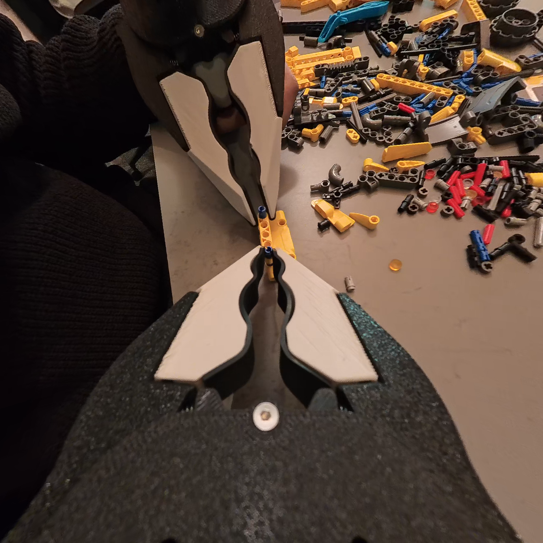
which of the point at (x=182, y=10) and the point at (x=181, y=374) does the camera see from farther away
point at (x=182, y=10)

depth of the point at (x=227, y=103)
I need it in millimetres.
177

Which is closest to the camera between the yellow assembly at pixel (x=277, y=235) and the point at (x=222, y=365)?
point at (x=222, y=365)

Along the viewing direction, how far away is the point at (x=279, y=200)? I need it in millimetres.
200

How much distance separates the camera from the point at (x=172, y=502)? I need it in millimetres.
40

